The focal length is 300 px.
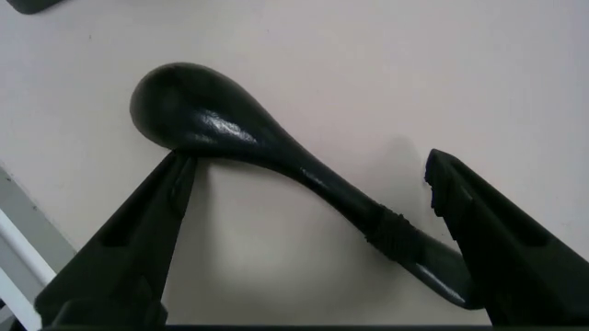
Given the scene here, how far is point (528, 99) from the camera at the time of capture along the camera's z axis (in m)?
0.121

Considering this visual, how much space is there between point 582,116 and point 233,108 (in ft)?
0.456

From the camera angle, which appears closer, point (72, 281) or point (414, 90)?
point (72, 281)

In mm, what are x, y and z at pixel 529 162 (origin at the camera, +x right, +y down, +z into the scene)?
(94, -1, 117)

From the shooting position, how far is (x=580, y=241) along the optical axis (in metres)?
0.114

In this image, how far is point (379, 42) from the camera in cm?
12.3

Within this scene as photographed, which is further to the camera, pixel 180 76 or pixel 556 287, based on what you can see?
pixel 180 76

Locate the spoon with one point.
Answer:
(207, 109)

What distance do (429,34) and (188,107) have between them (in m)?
0.102

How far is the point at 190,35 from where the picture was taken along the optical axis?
0.121 metres

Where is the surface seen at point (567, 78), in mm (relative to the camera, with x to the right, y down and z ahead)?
(116, -37, 124)

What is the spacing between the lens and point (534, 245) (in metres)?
0.074

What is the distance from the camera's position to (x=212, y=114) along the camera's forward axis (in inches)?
4.11

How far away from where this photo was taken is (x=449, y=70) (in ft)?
0.403

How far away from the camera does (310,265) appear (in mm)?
120

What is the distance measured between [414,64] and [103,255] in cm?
12.6

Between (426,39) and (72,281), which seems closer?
(72,281)

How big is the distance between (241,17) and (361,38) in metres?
0.049
